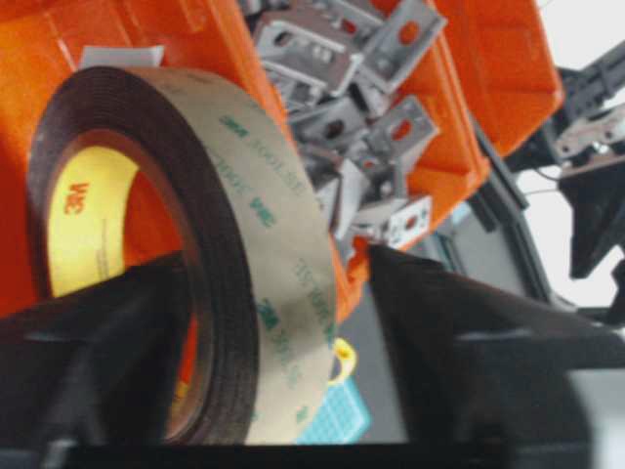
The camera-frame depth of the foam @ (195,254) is 14 cm.
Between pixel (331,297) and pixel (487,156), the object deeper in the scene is pixel (487,156).
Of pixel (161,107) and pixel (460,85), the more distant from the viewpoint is pixel (460,85).
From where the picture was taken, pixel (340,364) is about 36 cm away.
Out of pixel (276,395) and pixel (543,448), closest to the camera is pixel (543,448).
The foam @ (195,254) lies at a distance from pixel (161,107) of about 3 cm.
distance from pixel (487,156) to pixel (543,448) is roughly 26 cm
